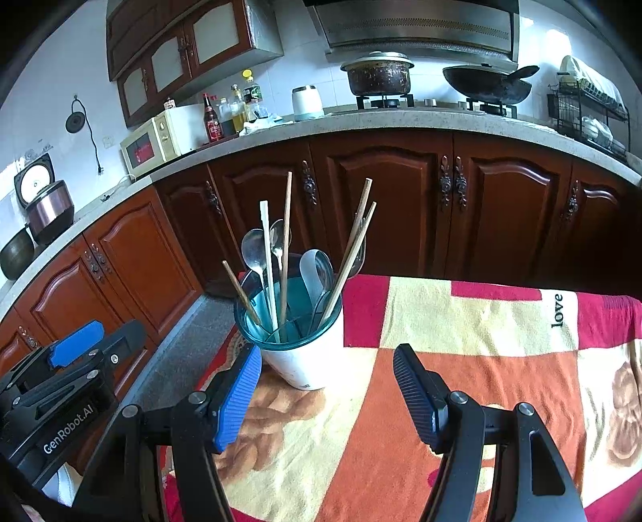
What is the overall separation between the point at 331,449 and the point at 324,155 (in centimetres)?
68.0

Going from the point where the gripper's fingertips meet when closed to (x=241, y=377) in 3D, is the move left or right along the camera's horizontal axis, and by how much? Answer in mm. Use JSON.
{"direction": "left", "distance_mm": 34}

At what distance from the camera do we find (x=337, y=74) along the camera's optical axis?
84.6 centimetres

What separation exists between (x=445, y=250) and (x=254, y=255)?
633 millimetres

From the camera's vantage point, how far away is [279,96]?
0.99m

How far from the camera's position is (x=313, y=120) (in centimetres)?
55.4

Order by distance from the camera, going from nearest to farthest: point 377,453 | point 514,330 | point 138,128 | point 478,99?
point 377,453
point 514,330
point 478,99
point 138,128

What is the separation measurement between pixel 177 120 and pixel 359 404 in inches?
54.90

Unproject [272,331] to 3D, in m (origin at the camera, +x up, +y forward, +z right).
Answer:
(-0.055, 0.291, -0.061)

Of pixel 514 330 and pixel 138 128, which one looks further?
pixel 138 128

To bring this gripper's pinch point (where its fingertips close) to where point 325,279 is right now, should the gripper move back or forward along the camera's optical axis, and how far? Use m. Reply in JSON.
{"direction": "forward", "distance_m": 0.127}

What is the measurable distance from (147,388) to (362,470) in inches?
46.13

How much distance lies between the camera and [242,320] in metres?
0.26

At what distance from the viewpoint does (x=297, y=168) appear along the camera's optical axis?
0.68 meters

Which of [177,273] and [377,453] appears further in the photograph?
[177,273]

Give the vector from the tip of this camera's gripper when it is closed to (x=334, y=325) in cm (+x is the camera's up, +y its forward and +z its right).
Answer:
(-0.3, 11.4, 1.0)

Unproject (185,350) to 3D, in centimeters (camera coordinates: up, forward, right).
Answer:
(-32.5, 106.9, -68.5)

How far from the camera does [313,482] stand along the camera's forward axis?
0.21m

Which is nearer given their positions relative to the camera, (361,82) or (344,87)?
(361,82)

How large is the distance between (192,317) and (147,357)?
1.182 ft

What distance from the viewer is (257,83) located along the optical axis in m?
0.95

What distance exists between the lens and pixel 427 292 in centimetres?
33.6

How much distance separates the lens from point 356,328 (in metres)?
0.35

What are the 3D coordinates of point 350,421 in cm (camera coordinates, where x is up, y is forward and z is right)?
(-16.2, 26.3, 3.2)

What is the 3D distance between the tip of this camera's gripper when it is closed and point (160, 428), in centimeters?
9.0

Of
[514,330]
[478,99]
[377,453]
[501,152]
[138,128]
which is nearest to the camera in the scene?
[377,453]

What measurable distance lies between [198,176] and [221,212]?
177mm
